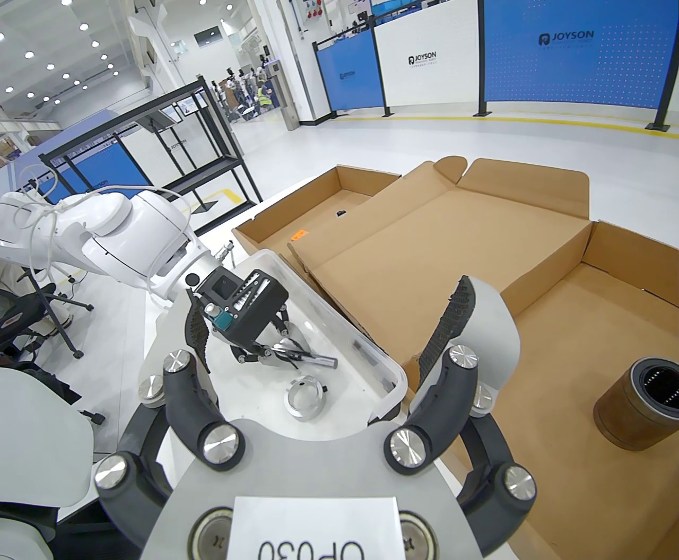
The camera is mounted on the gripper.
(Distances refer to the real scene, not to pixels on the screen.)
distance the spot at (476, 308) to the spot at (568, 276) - 35.1 cm.
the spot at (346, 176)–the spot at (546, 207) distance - 44.6 cm.
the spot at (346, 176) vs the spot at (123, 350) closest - The spot at (346, 176).
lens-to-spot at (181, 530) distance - 4.8 cm.
